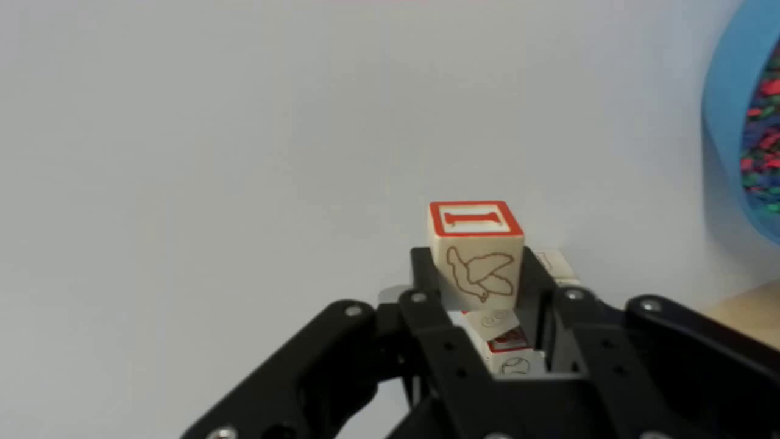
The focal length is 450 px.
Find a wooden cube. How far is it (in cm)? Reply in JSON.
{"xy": [481, 277], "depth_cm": 14.9}
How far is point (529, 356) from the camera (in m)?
0.297
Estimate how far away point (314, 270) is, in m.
0.282
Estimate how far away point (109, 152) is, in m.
0.235
